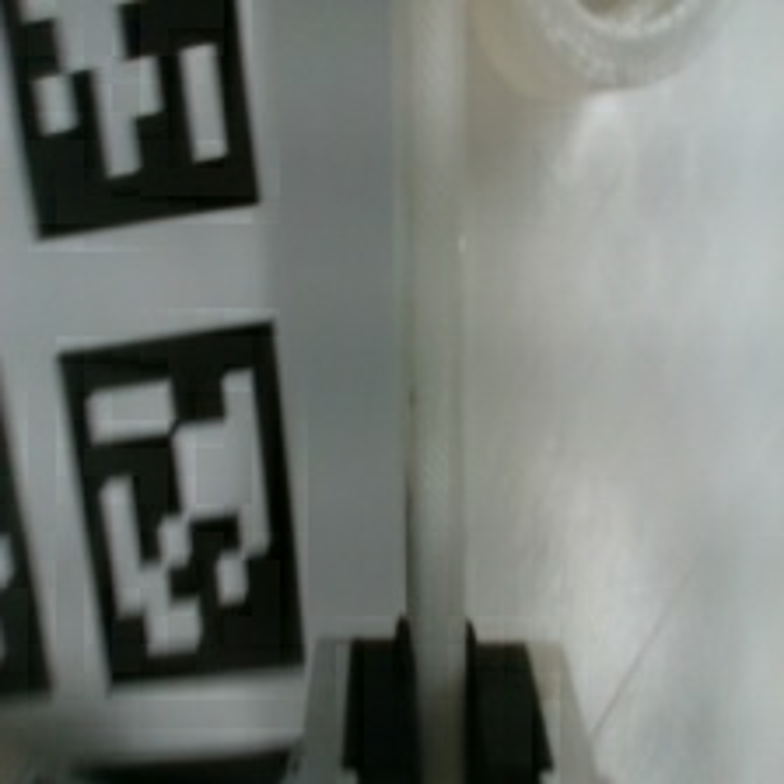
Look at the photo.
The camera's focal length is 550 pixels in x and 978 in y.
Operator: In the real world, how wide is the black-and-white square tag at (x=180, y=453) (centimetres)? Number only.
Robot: 4.5
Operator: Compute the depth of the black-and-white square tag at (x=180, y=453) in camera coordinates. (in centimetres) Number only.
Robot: 12.2
